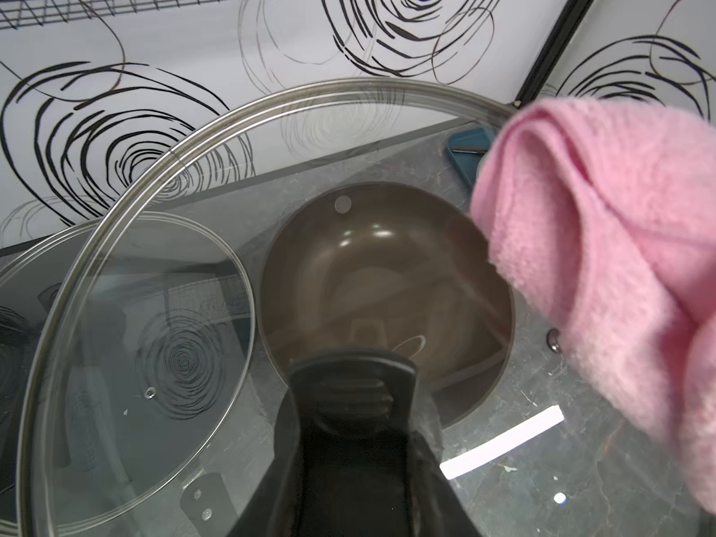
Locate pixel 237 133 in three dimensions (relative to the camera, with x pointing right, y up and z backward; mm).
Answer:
(-70, 72, -172)

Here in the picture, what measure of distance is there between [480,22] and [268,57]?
1.197ft

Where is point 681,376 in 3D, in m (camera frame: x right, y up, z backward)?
(0.098, -0.030, -0.091)

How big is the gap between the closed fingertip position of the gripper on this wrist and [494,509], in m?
0.364

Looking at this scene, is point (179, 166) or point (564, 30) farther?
point (564, 30)

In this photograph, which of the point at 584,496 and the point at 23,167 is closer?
the point at 584,496

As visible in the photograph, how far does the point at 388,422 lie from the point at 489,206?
0.077 m

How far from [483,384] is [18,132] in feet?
2.079

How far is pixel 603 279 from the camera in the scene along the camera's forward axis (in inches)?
3.51

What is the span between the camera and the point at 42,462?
137mm

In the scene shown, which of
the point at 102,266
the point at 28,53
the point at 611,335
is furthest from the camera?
the point at 28,53

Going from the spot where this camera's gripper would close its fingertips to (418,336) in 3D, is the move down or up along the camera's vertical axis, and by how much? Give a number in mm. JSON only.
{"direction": "down", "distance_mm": 36}

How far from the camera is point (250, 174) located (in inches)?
21.47

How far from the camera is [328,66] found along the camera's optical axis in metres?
0.472

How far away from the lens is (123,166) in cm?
46.0

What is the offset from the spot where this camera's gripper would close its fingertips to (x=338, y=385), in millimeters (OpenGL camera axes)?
(-5, 21, 12)

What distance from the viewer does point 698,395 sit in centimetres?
8.5

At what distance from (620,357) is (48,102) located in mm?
582

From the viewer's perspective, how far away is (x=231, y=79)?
0.432m

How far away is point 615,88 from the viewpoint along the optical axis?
549mm

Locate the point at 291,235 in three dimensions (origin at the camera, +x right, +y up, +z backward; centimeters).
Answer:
(-8.7, 4.0, -39.3)

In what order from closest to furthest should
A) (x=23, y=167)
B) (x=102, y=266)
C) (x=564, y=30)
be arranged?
(x=102, y=266)
(x=23, y=167)
(x=564, y=30)

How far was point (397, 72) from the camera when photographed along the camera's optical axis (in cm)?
52.7

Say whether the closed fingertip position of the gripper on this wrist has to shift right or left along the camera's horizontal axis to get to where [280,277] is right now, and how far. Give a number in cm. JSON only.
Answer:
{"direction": "left", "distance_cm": 9.9}

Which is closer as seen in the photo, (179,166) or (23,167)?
(179,166)

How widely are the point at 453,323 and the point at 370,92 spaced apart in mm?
312

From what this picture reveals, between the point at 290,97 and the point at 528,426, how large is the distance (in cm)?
43.9
